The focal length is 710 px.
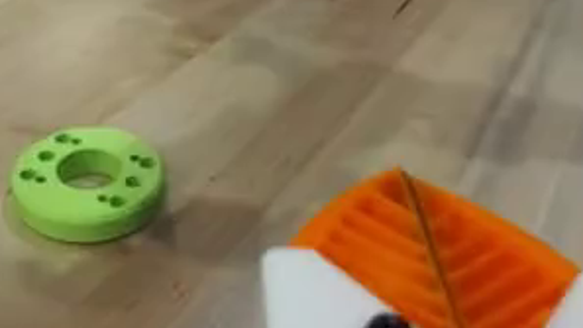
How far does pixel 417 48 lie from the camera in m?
0.626

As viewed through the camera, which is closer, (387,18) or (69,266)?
(69,266)

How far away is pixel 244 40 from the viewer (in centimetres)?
60.4

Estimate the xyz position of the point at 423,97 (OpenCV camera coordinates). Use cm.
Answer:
(10.0, -5.1, 56.3)

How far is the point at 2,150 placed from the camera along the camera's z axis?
1.471 ft

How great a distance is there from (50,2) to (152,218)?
11.76 inches

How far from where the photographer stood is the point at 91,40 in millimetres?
575

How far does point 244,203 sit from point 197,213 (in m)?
0.031

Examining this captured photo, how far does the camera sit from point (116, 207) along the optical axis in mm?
394

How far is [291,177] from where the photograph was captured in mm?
463

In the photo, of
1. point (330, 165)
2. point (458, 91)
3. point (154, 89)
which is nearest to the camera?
point (330, 165)

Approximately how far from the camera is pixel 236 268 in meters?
0.392

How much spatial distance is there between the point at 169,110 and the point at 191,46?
0.318 ft

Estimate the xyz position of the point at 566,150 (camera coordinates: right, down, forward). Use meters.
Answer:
(0.193, -0.010, 0.526)

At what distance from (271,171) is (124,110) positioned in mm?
120

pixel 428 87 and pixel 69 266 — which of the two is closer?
pixel 69 266

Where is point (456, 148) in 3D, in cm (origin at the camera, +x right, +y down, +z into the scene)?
(11.4, -1.1, 51.2)

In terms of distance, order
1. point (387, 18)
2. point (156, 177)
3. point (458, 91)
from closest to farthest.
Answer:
point (156, 177) < point (458, 91) < point (387, 18)

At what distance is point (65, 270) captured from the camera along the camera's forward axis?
0.375 metres

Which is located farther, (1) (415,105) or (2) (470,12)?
(2) (470,12)

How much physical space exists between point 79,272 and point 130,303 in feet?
0.116

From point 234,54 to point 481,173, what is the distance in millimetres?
219

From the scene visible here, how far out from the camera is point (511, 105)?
0.567 m
